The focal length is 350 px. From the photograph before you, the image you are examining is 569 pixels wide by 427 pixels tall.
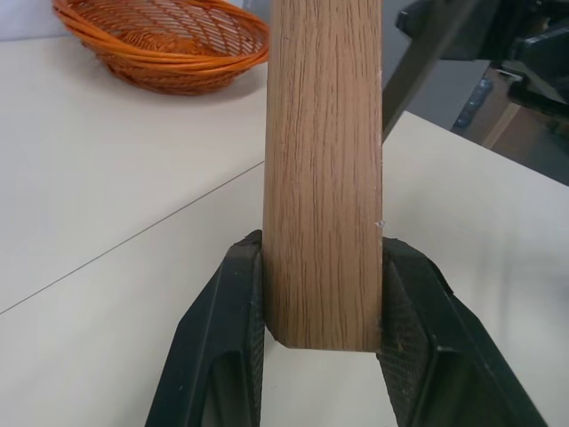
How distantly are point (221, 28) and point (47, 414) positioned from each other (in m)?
0.482

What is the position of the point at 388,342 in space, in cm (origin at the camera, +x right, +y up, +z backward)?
(2.3, -2.8, -7.7)

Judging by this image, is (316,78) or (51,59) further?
(51,59)

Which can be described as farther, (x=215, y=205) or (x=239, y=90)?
(x=239, y=90)

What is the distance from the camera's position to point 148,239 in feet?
0.879

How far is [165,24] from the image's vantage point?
1.617ft

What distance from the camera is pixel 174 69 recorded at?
1.192ft

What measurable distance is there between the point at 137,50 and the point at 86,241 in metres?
0.212

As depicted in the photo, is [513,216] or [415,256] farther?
[513,216]

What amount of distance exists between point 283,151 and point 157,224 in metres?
0.221

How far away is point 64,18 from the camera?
376 mm

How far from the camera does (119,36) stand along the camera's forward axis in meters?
0.459

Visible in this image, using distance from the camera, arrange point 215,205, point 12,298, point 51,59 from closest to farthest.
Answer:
1. point 12,298
2. point 215,205
3. point 51,59

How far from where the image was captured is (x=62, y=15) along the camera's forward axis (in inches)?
14.85

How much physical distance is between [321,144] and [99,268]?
21.3 centimetres

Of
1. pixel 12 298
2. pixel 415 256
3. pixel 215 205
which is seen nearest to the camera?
pixel 415 256

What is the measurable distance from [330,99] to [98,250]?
22.5 cm

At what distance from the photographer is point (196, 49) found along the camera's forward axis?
49.2 cm

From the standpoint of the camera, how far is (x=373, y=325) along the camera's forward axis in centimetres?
7.9

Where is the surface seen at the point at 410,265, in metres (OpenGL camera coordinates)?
(0.027, -0.011, -0.077)

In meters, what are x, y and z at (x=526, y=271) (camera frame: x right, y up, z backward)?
(0.237, -0.056, -0.341)

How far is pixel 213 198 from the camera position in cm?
31.6
